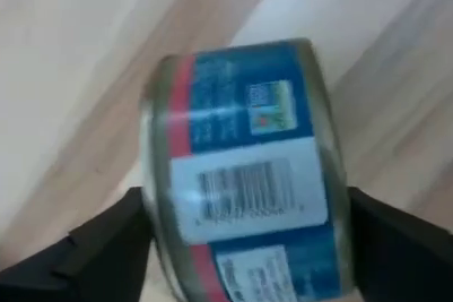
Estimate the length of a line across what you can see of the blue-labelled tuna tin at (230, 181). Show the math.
Real size ≈ 4.4 cm
Edges: (144, 195), (342, 165)
Size in the image = √((342 - 144)² + (195 - 165)²) = 200 px
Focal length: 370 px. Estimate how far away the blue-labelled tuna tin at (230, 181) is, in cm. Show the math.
Depth = focal length × real size / size in the image = 370 × 4.4 / 200 = 8.1 cm
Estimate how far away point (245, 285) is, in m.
0.09
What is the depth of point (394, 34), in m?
0.14
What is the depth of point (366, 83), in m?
0.14
